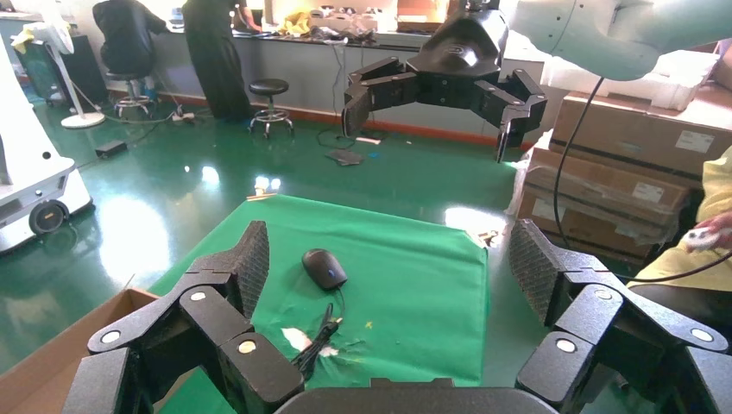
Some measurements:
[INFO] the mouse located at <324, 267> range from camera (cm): 69.5
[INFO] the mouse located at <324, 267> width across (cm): 5.9
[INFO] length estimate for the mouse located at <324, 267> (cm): 9.4
